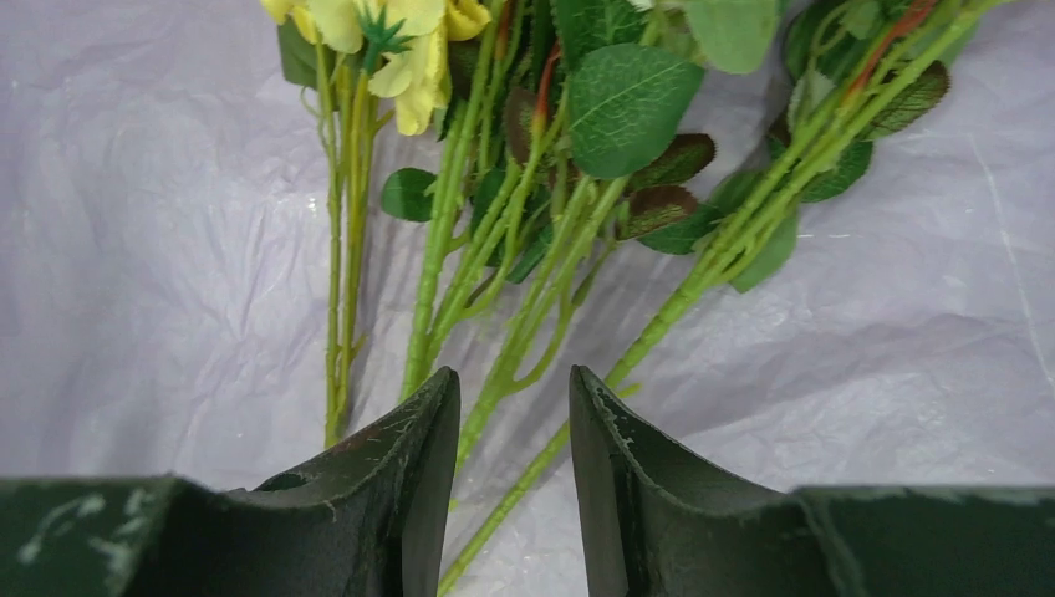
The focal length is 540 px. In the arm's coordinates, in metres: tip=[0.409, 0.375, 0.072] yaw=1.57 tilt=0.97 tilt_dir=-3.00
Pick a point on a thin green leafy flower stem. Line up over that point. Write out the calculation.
Thin green leafy flower stem: at (687, 295)
Where the gripper would land: (533, 371)
Offset right in the picture ≈ 0.049 m
Offset up in the picture ≈ 0.025 m
Picture right, in the arm's axes = (cos(yaw), sin(yaw)) = (cos(1.57), sin(1.57)) = (0.001, 1.000)
Picture up, in the arm's axes = (-sin(yaw), cos(yaw)) = (-1.000, 0.001)
Move = offset right · picture right + offset up · picture up = 0.049 · (0.001, 1.000) + 0.025 · (-1.000, 0.001) = (-0.025, 0.049) m
New position = tip + move = (0.409, 0.375) + (-0.025, 0.049) = (0.384, 0.424) m
Distance to move = √((-0.025)² + 0.049²) = 0.055 m
Already lined up (within 0.02 m)? 0.055 ≥ 0.02, so no
